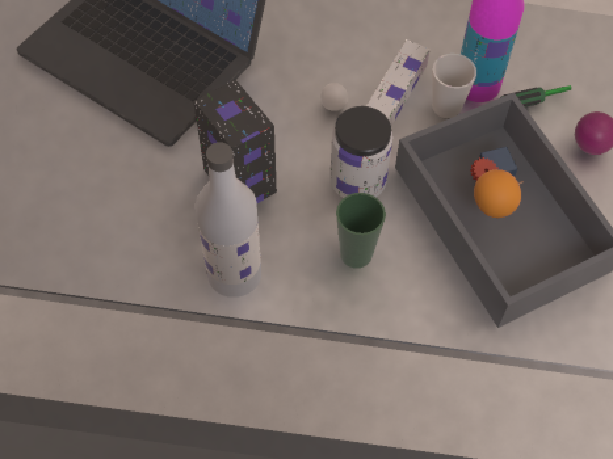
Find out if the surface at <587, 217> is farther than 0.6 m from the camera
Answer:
yes
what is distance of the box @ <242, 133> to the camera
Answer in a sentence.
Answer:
The distance from the camera to the box @ <242, 133> is 1.29 m.
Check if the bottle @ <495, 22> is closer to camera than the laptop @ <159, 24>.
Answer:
yes
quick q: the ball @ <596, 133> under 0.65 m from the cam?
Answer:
no
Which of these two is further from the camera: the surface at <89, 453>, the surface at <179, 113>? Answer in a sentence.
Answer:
In this photo, of the surface at <89, 453> and the surface at <179, 113>, the more distant one is the surface at <179, 113>.
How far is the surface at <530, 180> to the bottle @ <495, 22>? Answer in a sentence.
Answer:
The bottle @ <495, 22> lies at a distance from the surface at <530, 180> of about 0.25 m.
